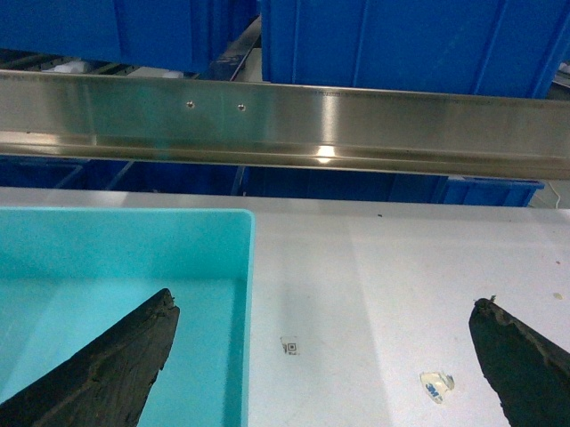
[INFO] distance camera to the small square-code sticker near <290, 344> (cm): 35.1
[INFO] more distant: point <385, 284> or point <36, 402>: point <385, 284>
[INFO] point <387, 200> camera distance (cm): 80.8
[INFO] farther object (point <174, 387> | point <549, 148>): point <549, 148>
[INFO] point <488, 350> z-depth (cm): 9.2
